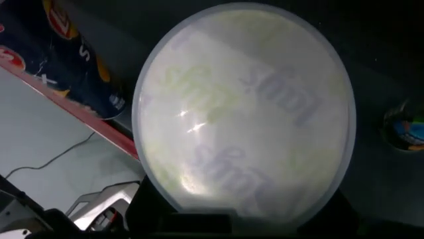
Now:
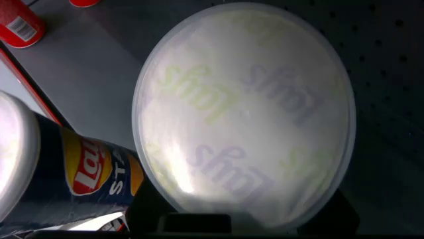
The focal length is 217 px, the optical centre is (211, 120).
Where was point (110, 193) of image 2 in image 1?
[80, 55]
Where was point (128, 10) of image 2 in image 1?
out of view
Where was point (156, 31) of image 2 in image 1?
out of view
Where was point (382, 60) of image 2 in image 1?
out of view
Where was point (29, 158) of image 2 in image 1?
out of view
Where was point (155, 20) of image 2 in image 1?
out of view
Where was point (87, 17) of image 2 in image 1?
out of view
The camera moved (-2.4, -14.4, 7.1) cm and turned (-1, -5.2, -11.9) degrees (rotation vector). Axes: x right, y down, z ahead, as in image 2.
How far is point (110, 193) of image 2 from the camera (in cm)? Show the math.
In image 1: (80, 55)
Lens distortion: small
With the camera's turn undone = (80, 55) rotated by (1, 5.2, 11.9) degrees = (120, 31)
Shift in y = 31 − 193 = -162 px
Pixels from centre = 31 − 120 = -89 px
Depth = (focal length × move down − pixels from centre × move ahead) / shift = (217 × (-14.4) − (-89) × 7.1) / (-162) = (-3124.8 − (-631.9)) / (-162) = -2492.9 / (-162) = 15.4 cm
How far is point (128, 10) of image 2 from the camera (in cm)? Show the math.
In image 1: out of view, so can't triangulate
Depth by eye ≈ 37.7 cm
